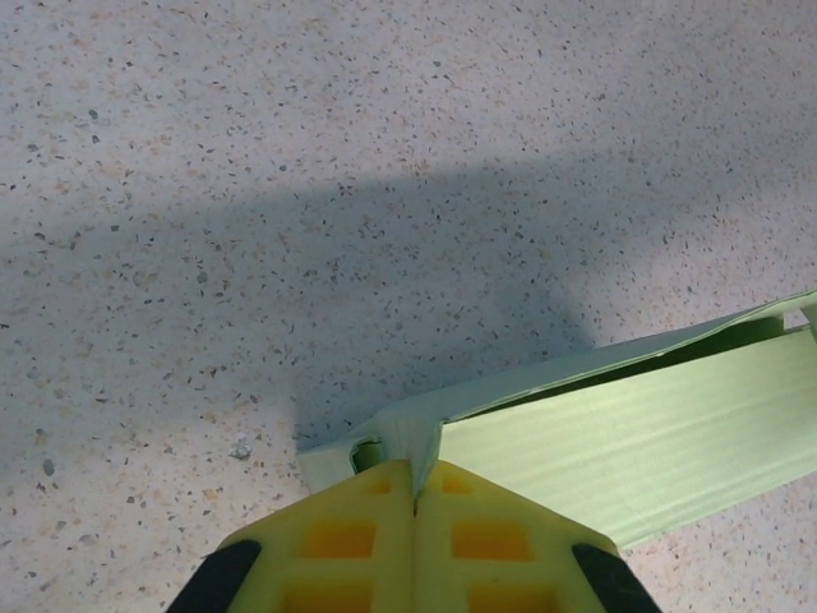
The along-axis distance from the fingertips to the paper box at (638, 447) works out to 3.1 cm.
I need to move sideways to line up with the paper box at (638, 447), and the move is 5.8 cm right.
